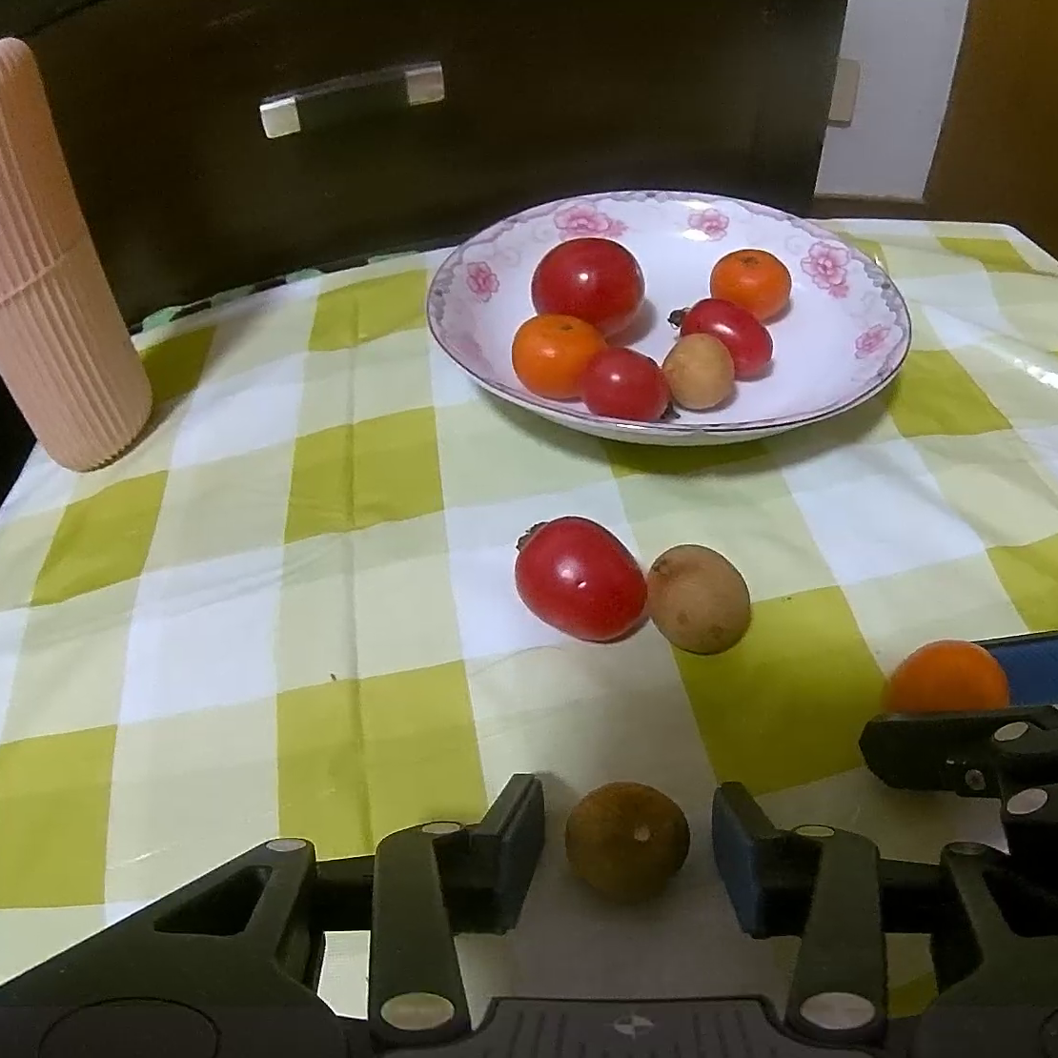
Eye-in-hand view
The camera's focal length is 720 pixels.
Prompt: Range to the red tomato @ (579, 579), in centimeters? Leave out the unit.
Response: 18.1

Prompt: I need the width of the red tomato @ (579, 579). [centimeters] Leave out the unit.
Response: 3.8

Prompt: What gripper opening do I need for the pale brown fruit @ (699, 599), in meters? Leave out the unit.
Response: 0.027

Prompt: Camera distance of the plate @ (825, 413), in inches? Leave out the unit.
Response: 8.0

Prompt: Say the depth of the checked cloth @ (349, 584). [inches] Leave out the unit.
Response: 8.1

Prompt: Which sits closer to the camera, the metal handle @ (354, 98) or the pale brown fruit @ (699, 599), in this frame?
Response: pale brown fruit

